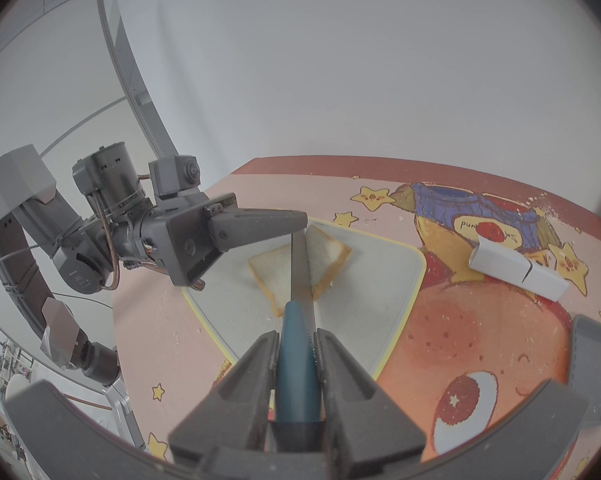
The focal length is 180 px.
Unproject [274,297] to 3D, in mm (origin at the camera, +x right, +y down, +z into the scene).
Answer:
(-26, 59, 180)

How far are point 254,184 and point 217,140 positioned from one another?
0.471 metres

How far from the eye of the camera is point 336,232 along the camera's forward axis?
228 mm

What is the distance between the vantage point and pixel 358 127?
0.350m

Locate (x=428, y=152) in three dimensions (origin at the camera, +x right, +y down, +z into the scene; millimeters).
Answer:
(253, -173, 292)

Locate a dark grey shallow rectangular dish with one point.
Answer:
[593,364]

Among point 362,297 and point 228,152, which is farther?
point 228,152

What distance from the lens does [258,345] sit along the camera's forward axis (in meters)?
0.075

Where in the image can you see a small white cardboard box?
[517, 267]

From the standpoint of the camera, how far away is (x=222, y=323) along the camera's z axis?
173 mm

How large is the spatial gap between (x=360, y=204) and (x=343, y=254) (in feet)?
0.339

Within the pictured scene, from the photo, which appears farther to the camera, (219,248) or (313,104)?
(313,104)

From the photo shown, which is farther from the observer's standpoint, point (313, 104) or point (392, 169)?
point (313, 104)

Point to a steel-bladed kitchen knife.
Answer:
[302,272]

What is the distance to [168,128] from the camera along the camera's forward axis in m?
0.904

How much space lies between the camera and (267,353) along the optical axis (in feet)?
0.232

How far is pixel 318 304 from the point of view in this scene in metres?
0.163

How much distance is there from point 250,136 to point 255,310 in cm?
59.5

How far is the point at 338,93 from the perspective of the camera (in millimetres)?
316

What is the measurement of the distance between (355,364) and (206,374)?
6.08 inches
